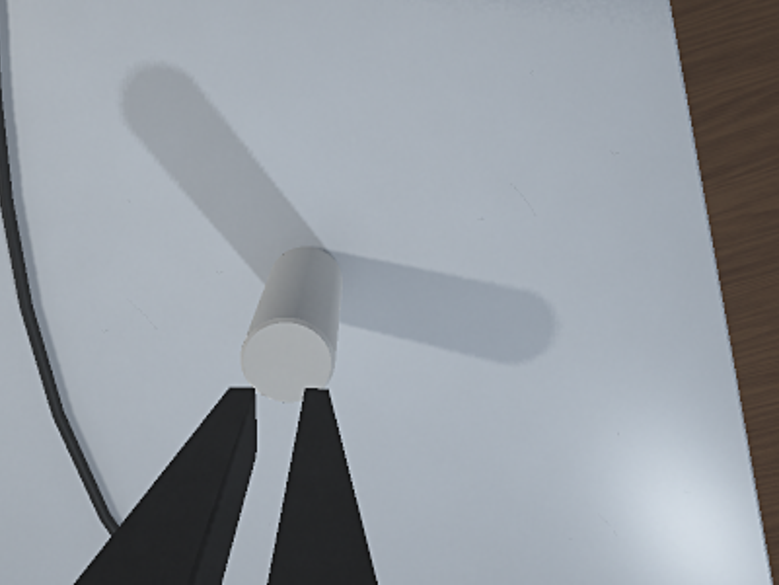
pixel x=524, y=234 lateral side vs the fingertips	Right.
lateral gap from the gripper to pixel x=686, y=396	Right 16.7 cm.
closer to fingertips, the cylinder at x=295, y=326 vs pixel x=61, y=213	The cylinder at x=295, y=326.
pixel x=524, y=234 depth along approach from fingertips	17.1 cm.
